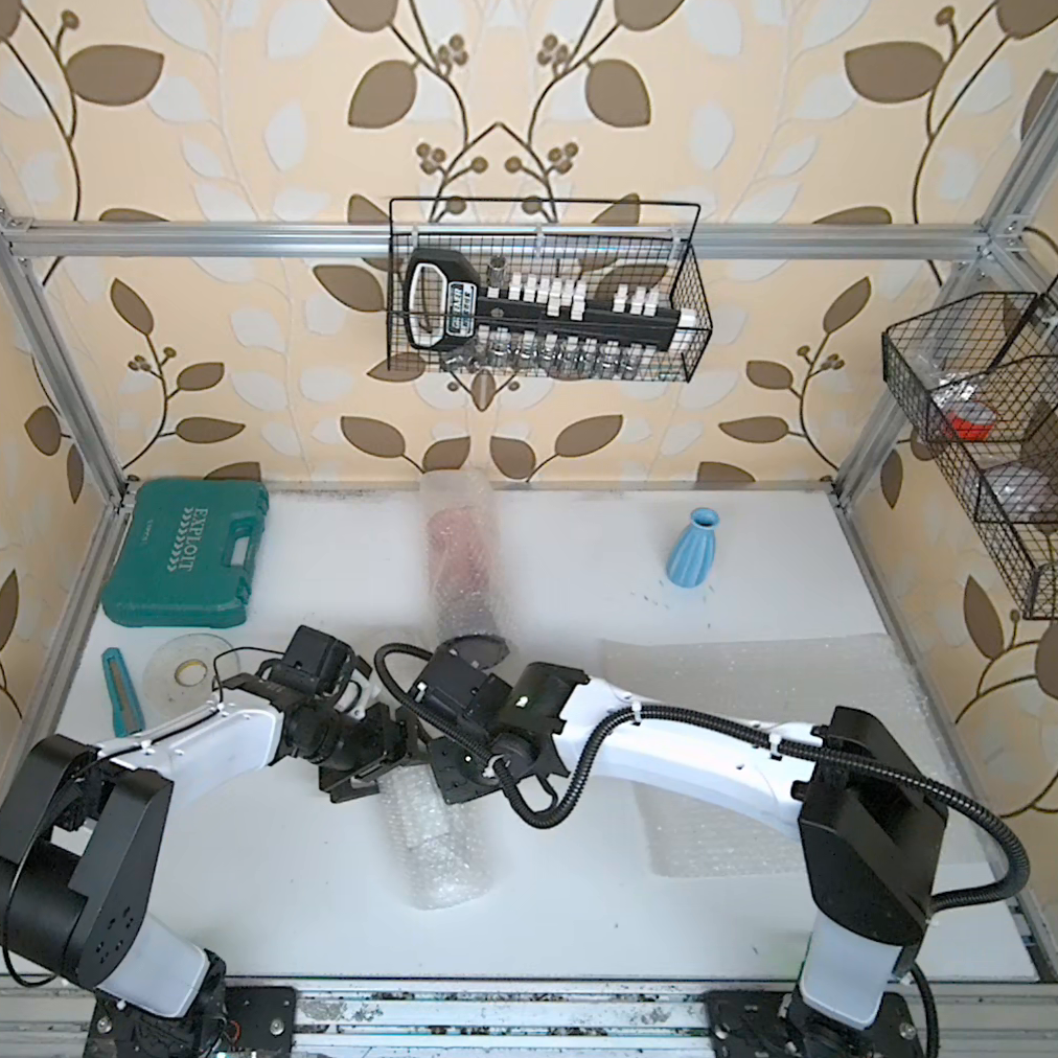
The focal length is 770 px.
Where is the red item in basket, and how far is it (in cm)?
(958, 428), 82.9 cm
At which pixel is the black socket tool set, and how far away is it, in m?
(526, 321), 0.862 m
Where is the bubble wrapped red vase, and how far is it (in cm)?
(462, 518), 105.9 cm
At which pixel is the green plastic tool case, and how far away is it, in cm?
(186, 552), 108.3 cm
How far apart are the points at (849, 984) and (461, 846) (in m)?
0.355
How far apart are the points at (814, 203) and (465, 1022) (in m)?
0.987
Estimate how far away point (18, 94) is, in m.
0.830
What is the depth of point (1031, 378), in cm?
84.8
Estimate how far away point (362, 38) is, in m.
0.784
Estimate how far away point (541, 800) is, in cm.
90.2
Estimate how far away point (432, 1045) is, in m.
0.752
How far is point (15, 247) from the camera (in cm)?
93.7
